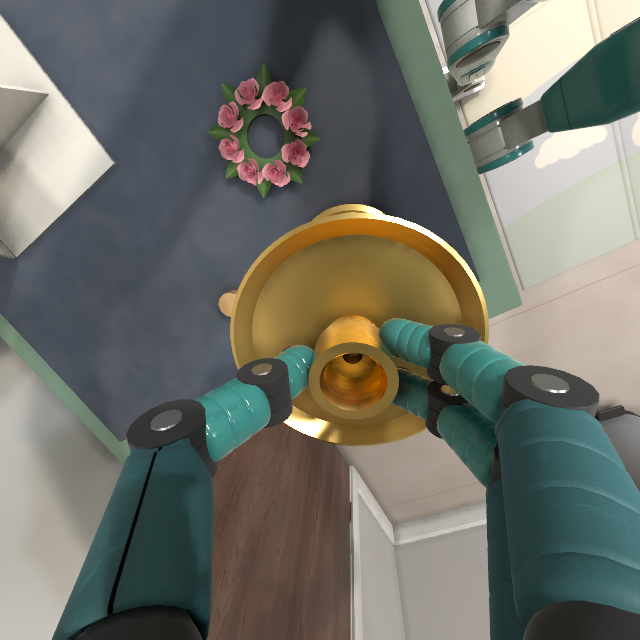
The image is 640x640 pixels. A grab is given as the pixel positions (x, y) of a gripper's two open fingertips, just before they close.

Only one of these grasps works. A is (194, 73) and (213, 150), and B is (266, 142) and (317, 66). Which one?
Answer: B

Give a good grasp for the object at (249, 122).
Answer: [[241, 56], [262, 135]]

